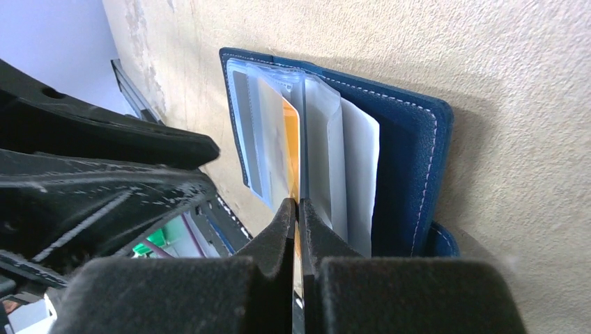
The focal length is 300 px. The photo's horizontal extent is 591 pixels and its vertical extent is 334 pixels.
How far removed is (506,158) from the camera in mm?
84

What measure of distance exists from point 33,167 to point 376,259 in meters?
0.136

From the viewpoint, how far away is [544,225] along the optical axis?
83mm

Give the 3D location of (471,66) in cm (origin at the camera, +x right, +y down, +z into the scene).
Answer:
(4.7, -2.9, 8.3)

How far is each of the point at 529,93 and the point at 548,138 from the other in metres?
0.012

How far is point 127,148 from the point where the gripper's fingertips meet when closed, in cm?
9.1

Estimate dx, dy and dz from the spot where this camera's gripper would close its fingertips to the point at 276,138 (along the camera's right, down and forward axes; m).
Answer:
(-0.012, -0.033, 0.016)

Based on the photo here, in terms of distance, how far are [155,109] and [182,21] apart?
0.243 meters

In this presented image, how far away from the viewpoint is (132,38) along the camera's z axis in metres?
0.399

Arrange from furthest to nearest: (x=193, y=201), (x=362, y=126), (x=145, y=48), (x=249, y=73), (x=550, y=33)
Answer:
(x=145, y=48) > (x=249, y=73) > (x=193, y=201) > (x=362, y=126) > (x=550, y=33)

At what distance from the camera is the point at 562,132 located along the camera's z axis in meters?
0.072

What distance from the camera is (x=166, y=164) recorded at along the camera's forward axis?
16.3 cm

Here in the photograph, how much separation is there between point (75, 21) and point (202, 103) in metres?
0.422

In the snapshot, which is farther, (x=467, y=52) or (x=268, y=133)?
(x=268, y=133)

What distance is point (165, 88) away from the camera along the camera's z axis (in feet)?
1.161

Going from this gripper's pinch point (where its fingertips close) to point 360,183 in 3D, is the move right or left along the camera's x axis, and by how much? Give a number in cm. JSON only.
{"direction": "right", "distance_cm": 2.6}

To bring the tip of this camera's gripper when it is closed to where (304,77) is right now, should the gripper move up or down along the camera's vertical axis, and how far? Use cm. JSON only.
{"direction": "up", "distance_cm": 5.6}

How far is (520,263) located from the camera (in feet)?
0.300

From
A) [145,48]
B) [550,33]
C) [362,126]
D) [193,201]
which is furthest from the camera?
[145,48]

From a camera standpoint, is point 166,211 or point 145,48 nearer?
point 166,211

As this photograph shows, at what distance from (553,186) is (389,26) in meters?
0.067

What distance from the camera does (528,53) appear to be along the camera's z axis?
7.2 centimetres

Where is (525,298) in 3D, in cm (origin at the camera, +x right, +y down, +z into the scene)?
(7.1, 4.0, 9.4)

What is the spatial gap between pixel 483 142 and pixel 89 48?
662 millimetres

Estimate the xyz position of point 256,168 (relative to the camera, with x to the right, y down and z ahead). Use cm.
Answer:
(-3.0, -0.3, 20.5)

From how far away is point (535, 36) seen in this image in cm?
7.0

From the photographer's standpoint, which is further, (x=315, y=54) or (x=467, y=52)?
(x=315, y=54)
